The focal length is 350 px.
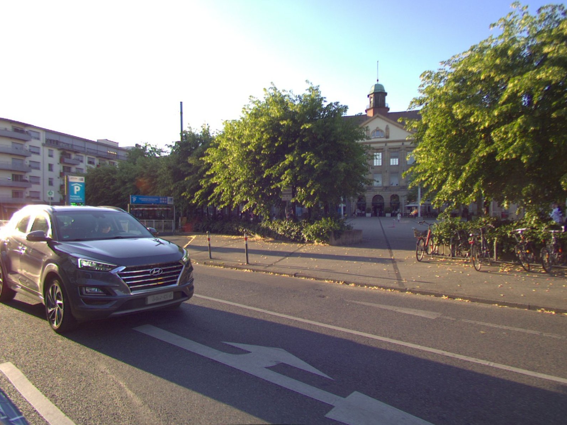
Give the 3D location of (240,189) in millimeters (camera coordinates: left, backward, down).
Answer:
(2597, -21047, -1318)

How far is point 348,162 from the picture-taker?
16.4m

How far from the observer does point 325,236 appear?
15715 mm

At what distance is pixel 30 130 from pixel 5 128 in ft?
16.1

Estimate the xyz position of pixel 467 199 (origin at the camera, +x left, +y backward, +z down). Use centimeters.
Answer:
(-610, -1201, -42)

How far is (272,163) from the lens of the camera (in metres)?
18.0

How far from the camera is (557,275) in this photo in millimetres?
8468

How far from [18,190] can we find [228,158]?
205 ft

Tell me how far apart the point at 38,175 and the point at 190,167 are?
5583 centimetres

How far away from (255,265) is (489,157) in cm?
754

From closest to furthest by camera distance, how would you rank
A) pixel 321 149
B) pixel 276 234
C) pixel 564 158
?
1. pixel 564 158
2. pixel 321 149
3. pixel 276 234

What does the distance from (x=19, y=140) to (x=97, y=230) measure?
71578 mm

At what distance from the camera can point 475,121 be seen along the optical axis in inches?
429

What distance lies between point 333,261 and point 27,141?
72.2 m

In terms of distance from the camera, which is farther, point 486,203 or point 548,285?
point 486,203

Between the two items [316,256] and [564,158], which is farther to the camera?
[316,256]

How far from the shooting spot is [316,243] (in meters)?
16.7

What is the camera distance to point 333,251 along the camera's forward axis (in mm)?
13690

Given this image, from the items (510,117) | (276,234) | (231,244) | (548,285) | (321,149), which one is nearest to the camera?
(548,285)

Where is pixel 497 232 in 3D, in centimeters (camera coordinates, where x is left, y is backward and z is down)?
(-622, -1058, 57)

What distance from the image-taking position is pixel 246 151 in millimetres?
18823

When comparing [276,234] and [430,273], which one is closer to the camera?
[430,273]

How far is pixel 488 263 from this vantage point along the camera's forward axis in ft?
33.2
